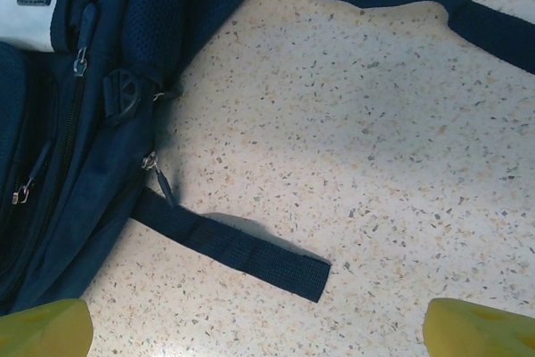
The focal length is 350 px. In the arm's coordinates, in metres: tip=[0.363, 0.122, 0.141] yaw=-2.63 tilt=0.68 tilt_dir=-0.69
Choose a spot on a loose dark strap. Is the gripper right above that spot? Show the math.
Loose dark strap: pixel (232, 247)
Where the gripper would land: (313, 273)
Error right in the image ≈ -0.053 m
Error up in the image ≈ 0.016 m
Image right, in the arm's axes = (cos(yaw), sin(yaw)) = (cos(-2.63), sin(-2.63)) = (-0.872, -0.490)
Image up, in the arm's axes = (-sin(yaw), cos(yaw)) = (0.490, -0.872)
Move = error right * image right + error up * image up = -0.053 * (-0.872, -0.490) + 0.016 * (0.490, -0.872) = (0.054, 0.012) m
Goal = tip + move = (0.363, 0.122) + (0.054, 0.012) = (0.417, 0.134) m
Length of the move = sqrt(0.054^2 + 0.012^2) = 0.055 m
Lined up (within 0.02 m)? 0.055 >= 0.02, so no
